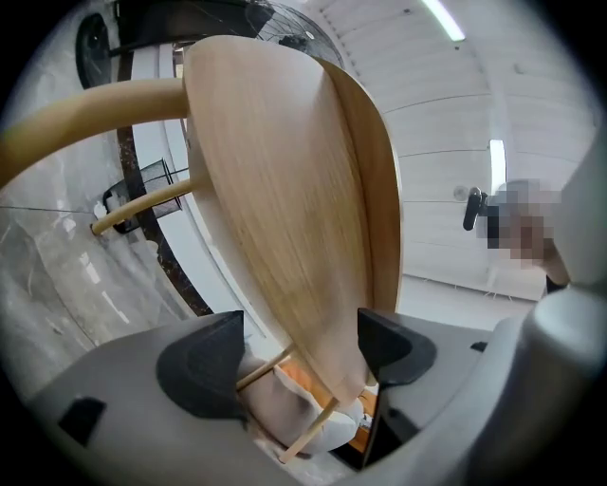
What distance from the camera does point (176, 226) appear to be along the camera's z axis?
65.1 cm

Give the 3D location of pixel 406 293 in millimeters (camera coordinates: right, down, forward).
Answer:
(1688, 825, 1988)

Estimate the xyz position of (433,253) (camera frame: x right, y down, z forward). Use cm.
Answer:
(222.7, 17.7, 194.9)

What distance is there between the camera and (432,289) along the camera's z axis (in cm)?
187.0

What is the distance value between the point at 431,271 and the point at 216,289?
119.89 inches

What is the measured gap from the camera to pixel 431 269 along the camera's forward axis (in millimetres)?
2034

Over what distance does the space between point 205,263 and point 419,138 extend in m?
2.71

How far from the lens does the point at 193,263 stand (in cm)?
70.8

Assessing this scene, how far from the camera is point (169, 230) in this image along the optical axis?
621 mm

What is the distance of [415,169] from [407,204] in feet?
1.84

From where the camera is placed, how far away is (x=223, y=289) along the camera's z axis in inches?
32.24

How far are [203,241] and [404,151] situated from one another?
2571 mm

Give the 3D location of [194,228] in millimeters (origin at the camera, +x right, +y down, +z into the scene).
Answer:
(-645, -91, 735)

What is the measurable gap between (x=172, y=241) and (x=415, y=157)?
2747 mm

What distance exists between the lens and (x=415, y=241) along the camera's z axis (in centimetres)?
211.4

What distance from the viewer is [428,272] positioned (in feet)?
6.70

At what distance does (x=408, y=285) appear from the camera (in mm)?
2116
